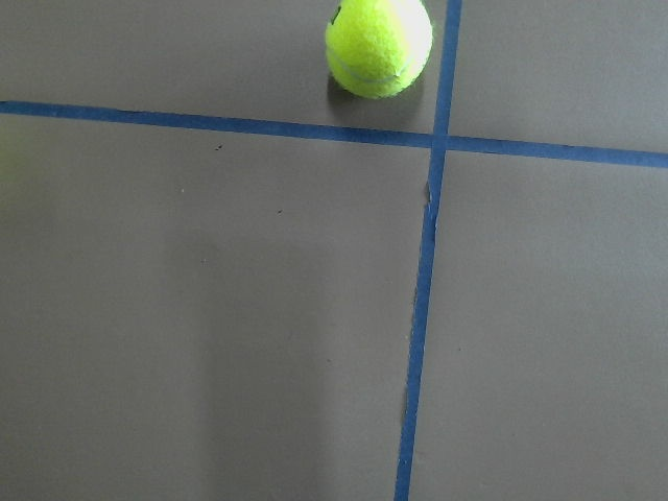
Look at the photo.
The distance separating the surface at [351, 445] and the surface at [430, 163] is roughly 21.4cm.
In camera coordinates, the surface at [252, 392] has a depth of 36.1cm.
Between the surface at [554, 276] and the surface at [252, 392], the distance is 23.5cm.
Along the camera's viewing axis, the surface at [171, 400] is 36.6cm out.
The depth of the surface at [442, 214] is 34.4cm.
